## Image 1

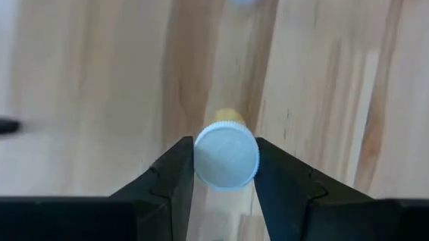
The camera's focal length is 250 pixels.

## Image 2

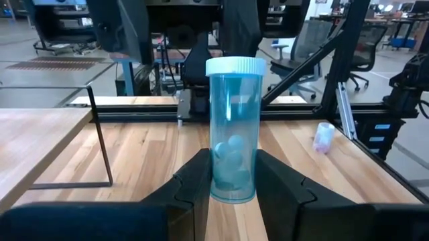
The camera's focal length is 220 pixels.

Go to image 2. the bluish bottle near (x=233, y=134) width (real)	2.2 cm
